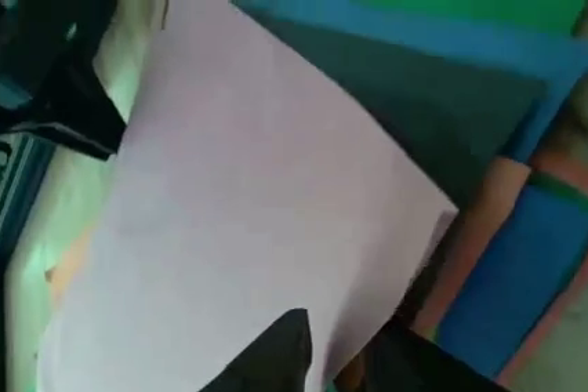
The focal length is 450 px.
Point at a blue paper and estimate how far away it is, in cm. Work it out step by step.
Position in the image: (534, 253)
Edges: (483, 255), (552, 299)
Size in pixels = sqrt((552 - 483)^2 + (299 - 255)^2) = 82 px
True size ≈ 1.8 cm
Distance = focal length * true size / size in pixels = 450 * 1.8 / 82 = 9.9 cm
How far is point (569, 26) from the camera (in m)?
0.10
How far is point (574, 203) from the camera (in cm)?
9.9
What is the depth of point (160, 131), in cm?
25.8
